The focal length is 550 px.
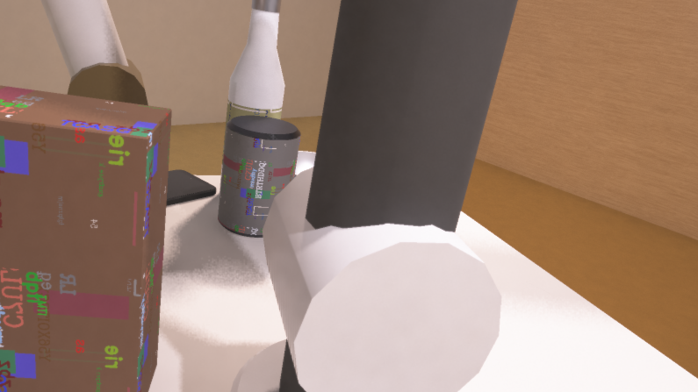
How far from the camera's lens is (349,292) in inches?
8.73

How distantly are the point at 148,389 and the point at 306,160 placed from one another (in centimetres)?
43.1

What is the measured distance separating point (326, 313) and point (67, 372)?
6.20 inches

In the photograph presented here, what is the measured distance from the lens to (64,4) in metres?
0.369

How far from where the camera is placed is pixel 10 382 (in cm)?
28.4

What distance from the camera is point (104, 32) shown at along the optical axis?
38.7 cm

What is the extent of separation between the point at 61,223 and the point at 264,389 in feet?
0.456

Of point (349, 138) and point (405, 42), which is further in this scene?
point (349, 138)

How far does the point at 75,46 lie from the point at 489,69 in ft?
0.983

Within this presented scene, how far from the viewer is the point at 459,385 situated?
0.851 ft

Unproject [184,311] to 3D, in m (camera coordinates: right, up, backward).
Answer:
(-0.126, -0.089, -0.420)

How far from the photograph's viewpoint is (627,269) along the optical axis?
2.576 meters

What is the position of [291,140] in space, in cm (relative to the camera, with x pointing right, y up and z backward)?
(-5.6, 5.4, -53.1)

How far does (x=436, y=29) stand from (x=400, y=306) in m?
0.113

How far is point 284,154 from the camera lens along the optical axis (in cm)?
53.1

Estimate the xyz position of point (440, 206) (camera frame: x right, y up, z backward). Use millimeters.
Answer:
(40, -5, -239)

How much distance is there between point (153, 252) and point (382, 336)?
0.137 m

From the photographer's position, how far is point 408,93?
215mm

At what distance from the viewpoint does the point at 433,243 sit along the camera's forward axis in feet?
0.733
